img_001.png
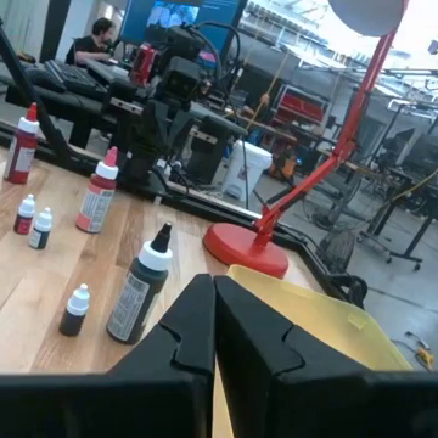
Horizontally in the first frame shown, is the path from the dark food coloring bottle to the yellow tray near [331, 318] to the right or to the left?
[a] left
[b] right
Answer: b
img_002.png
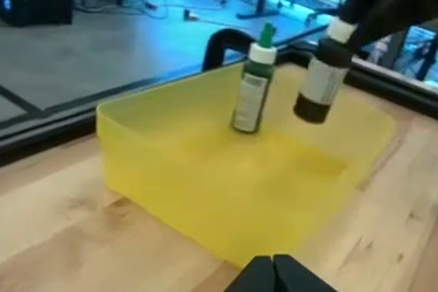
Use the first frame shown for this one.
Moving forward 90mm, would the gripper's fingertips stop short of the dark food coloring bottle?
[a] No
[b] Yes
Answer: b
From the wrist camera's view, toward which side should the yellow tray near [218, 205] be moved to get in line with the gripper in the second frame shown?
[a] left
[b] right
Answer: b
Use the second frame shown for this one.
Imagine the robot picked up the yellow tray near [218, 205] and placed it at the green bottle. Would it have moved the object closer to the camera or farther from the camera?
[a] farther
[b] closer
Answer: a
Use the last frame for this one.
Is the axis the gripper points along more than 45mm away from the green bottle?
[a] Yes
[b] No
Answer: b
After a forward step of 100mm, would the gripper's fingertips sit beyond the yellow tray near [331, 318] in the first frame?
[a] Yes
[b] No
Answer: b
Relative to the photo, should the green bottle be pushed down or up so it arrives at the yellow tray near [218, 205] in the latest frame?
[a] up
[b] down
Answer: b
